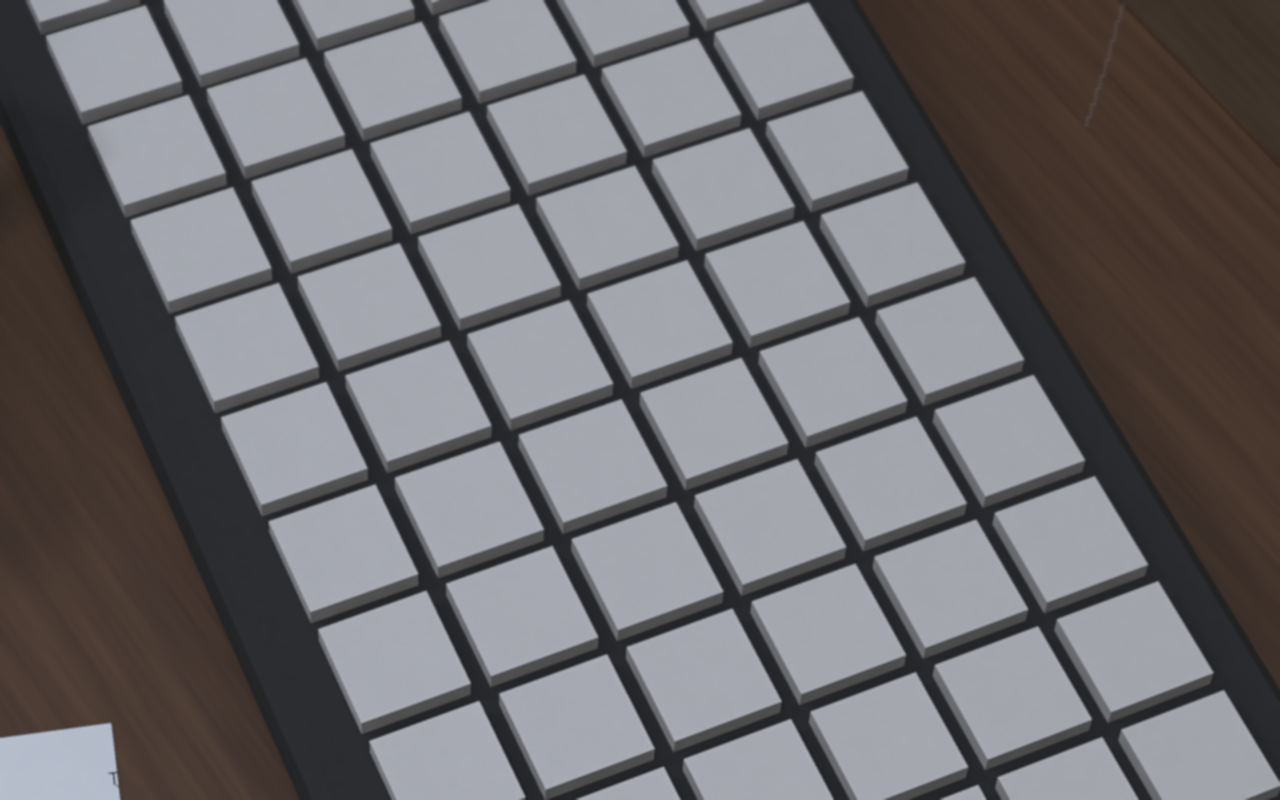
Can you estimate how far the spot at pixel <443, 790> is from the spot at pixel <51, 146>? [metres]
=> Approx. 0.13 m
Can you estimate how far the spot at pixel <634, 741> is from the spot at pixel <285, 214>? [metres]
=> Approx. 0.10 m
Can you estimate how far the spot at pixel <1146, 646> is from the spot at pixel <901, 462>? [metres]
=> Approx. 0.04 m
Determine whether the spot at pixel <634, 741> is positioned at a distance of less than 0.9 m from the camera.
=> Yes
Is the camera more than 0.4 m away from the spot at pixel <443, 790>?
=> Yes
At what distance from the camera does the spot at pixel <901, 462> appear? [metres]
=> Approx. 0.54 m
